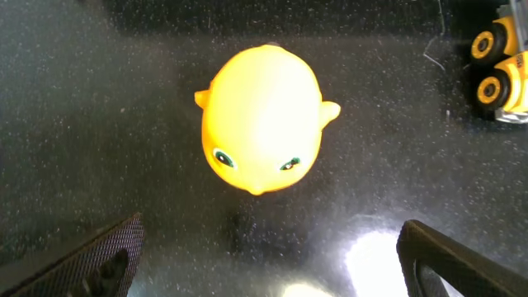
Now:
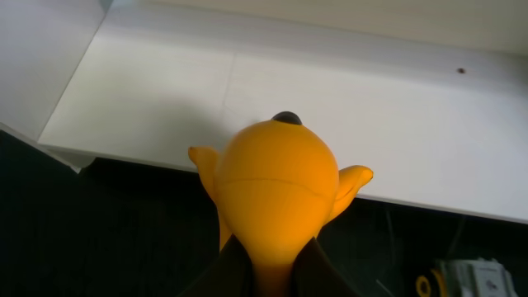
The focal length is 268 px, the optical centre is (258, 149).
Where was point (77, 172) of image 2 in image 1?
out of view
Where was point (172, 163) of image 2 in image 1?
out of view
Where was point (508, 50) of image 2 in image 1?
out of view
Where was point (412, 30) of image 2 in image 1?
out of view
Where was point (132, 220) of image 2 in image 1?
[136, 22]
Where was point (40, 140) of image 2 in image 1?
out of view
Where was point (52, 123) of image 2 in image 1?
out of view
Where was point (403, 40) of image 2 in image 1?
out of view
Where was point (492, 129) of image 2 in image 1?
out of view
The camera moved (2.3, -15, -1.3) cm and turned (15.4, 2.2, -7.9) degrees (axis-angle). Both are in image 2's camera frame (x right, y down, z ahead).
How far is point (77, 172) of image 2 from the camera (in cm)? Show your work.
In image 1: out of view, so can't triangulate
Depth ≈ 32.0 cm
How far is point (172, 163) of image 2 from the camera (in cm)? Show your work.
In image 1: out of view, so can't triangulate
Depth ≈ 23.3 cm
